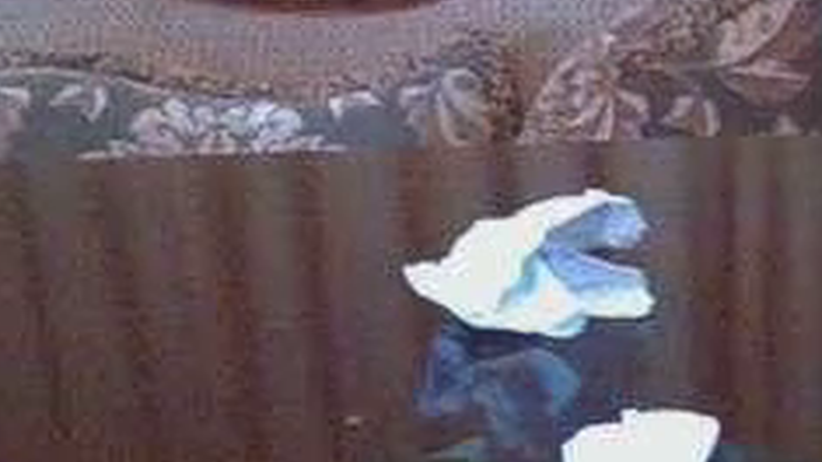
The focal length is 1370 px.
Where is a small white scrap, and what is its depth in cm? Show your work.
Location: (526, 271)
Edge pixels: (515, 215), (547, 333)
Size in the image = √((547 − 515)² + (333 − 215)²) = 122 px
Actual size ≈ 3.1 cm
Depth = focal length × actual size / size in the image = 1370 × 3.1 / 122 = 34.8 cm
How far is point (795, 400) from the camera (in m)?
0.313
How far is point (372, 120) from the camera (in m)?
1.509
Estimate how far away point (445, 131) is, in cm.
149.8
